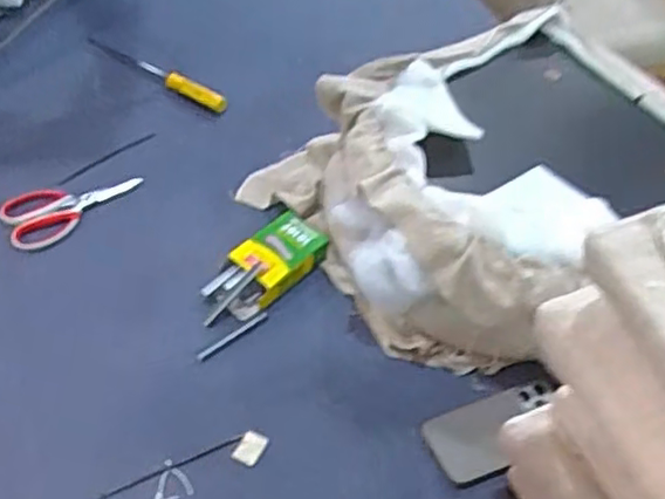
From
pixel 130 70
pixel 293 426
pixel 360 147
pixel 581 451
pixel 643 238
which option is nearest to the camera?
pixel 643 238

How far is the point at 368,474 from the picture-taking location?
765mm

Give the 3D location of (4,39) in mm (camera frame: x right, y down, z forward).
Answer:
(-587, -376, 1254)

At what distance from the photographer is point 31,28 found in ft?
4.194

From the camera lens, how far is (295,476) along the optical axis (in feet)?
2.489

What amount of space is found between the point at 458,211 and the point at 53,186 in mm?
564

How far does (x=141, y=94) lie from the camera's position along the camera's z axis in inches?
47.71

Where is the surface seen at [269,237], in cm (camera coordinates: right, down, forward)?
(-8.1, -1.6, 92.1)

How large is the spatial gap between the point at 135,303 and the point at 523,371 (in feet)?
1.550

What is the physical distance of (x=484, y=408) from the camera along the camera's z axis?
80.3 centimetres

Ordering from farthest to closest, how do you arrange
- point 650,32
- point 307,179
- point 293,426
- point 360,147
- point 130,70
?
point 650,32, point 130,70, point 307,179, point 360,147, point 293,426

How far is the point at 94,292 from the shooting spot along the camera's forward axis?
35.01 inches

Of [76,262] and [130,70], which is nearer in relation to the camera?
[76,262]

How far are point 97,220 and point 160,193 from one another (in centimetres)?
10.3

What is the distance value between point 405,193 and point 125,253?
37.2cm

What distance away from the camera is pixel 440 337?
2.759ft

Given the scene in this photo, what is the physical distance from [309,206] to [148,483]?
42.0cm

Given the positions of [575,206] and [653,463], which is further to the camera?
[575,206]

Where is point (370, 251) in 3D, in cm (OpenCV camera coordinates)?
(4.2, 0.2, 81.3)

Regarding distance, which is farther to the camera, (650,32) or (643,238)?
(650,32)

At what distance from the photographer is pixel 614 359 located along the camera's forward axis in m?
0.524

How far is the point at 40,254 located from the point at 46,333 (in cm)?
12.0

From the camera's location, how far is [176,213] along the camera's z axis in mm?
1005
